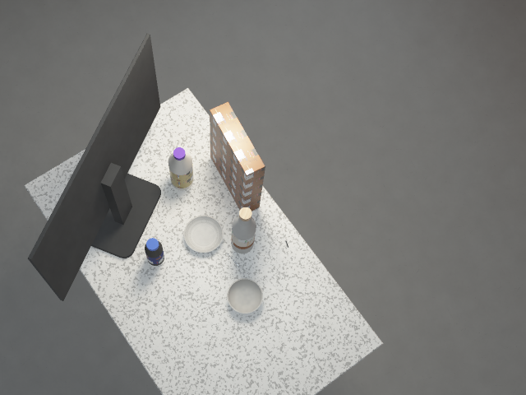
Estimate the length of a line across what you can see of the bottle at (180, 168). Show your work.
Actual span ≈ 5.8 cm
Edges: (169, 169), (192, 167)
Span in pixels = √((192 − 169)² + (169 − 167)²) = 23 px
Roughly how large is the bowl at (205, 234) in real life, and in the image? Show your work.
Actual span ≈ 10.1 cm
Edges: (184, 234), (223, 234)
Span in pixels = 223 − 184 = 39 px
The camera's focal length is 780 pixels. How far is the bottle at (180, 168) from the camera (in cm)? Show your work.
Depth = focal length × actual span ÷ span in pixels = 780 × 5.8 ÷ 23 = 196.7 cm
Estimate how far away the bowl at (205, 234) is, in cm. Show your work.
Depth = focal length × actual span ÷ span in pixels = 780 × 10.1 ÷ 39 = 202.0 cm
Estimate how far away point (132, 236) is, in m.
2.04
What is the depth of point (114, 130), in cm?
175.7
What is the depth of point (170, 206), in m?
2.08
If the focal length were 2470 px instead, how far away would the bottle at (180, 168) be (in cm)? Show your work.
Depth = focal length × actual span ÷ span in pixels = 2470 × 5.8 ÷ 23 = 622.9 cm
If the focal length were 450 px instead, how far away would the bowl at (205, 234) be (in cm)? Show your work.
Depth = focal length × actual span ÷ span in pixels = 450 × 10.1 ÷ 39 = 116.5 cm
